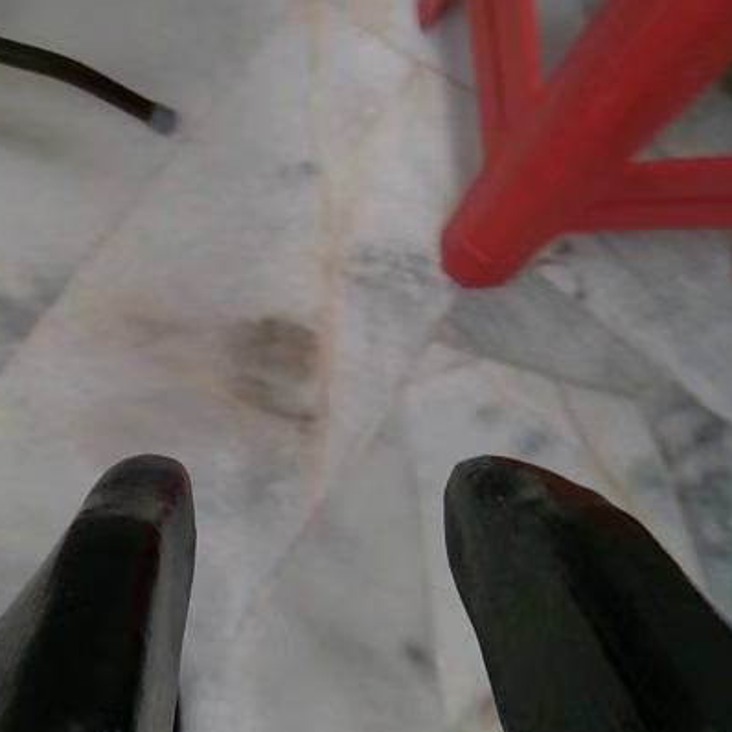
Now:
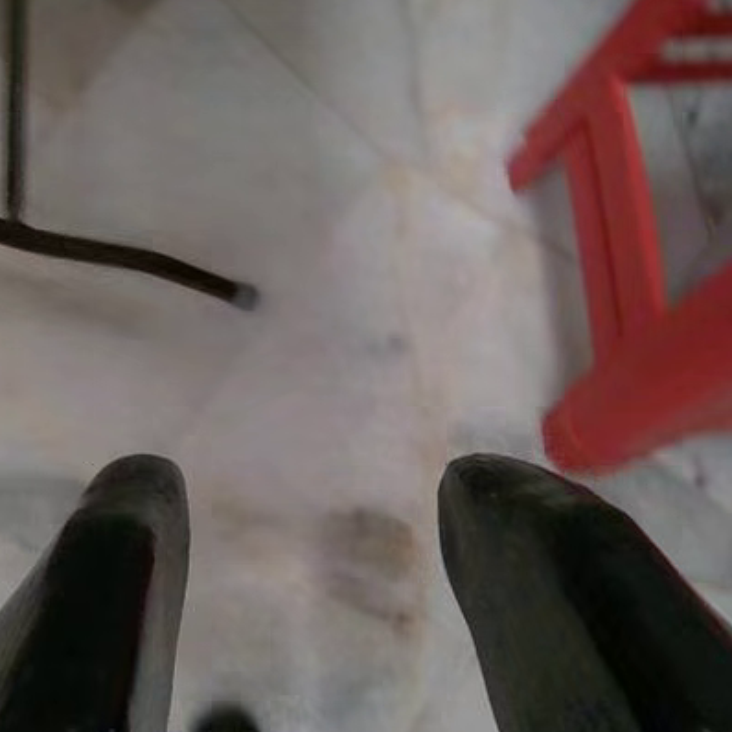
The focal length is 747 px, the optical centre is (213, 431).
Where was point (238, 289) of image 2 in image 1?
[156, 110]
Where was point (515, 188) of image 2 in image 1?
[423, 26]
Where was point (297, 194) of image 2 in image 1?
[215, 26]
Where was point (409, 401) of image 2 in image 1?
[317, 221]
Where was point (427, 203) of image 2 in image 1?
[340, 37]
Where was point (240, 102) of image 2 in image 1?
out of view
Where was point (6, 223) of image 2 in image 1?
out of view
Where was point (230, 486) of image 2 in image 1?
[145, 298]
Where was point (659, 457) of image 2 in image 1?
[544, 273]
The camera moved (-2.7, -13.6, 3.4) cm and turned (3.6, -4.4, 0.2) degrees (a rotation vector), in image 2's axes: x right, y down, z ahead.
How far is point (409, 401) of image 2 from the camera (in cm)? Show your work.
In image 1: (317, 221)
Lens distortion: small
Without the rotation = (317, 221) rotated by (-3.6, 4.4, -0.2) degrees = (373, 268)
Parallax in y = 268 - 401 = -133 px
Pixels from centre = 268 - 431 = -163 px
Depth = (focal length * move down - pixels from centre * move ahead) / parallax = (747 * (-13.6) - (-163) * 3.4) / (-133) = (-10159.2 - (-554.2)) / (-133) = -9605 / (-133) = 72.2 cm
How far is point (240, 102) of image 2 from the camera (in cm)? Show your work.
In image 1: out of view, so can't triangulate
Estimated depth: about 84.3 cm
